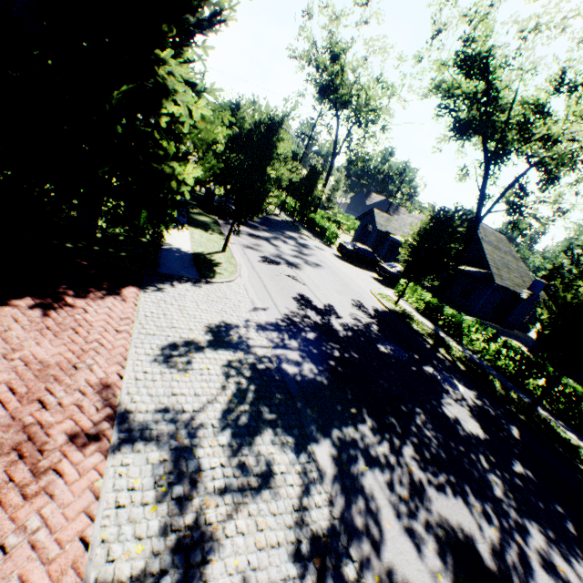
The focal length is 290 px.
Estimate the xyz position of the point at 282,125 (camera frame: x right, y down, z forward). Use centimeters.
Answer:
(-33, -631, 1106)

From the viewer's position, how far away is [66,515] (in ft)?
10.4

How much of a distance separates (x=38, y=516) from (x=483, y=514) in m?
7.12

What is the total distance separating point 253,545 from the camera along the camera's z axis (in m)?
3.59

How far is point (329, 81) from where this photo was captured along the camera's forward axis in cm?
3275

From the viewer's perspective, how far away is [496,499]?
20.1 ft

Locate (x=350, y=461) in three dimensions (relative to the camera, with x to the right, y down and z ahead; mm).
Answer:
(1100, 3180, 5457)

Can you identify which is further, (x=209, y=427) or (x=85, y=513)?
(x=209, y=427)

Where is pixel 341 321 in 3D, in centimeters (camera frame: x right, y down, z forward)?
(202, 120, 1185)

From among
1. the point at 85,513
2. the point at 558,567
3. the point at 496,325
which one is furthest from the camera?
the point at 496,325

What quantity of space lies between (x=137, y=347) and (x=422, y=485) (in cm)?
624

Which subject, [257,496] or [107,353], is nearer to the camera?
[257,496]

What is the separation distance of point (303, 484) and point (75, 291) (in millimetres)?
6145

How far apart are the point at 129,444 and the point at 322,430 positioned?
345cm

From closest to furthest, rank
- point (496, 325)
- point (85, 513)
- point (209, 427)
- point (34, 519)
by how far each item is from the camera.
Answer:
1. point (34, 519)
2. point (85, 513)
3. point (209, 427)
4. point (496, 325)

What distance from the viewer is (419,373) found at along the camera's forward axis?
10.4 meters

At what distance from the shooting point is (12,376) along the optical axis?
4.17 meters

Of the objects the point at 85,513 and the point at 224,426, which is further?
the point at 224,426

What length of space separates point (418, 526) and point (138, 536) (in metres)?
4.26

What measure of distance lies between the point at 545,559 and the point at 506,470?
7.16 ft

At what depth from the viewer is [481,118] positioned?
636 inches

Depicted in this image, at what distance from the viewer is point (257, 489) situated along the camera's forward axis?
4219 mm

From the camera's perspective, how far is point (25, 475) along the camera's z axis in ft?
10.8
